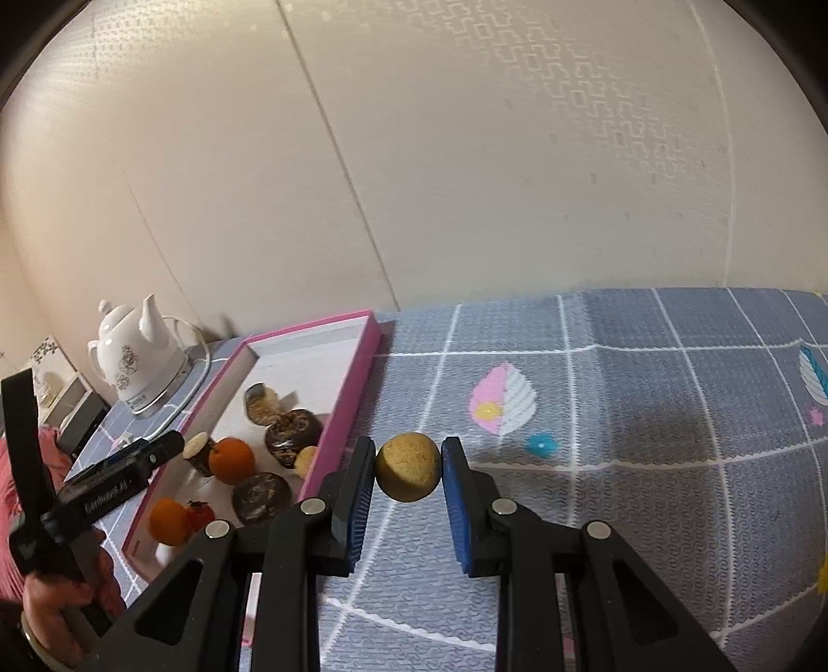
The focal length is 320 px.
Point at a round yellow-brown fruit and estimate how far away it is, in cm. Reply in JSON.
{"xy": [407, 468], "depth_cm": 11.0}
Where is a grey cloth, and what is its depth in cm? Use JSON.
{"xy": [677, 407], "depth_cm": 15.5}
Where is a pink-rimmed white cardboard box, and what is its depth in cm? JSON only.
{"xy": [317, 365], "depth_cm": 32.4}
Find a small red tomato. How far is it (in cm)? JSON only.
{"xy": [200, 514], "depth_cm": 18.2}
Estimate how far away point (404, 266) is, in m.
0.333
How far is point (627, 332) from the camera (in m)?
0.221
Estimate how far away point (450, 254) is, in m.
0.308
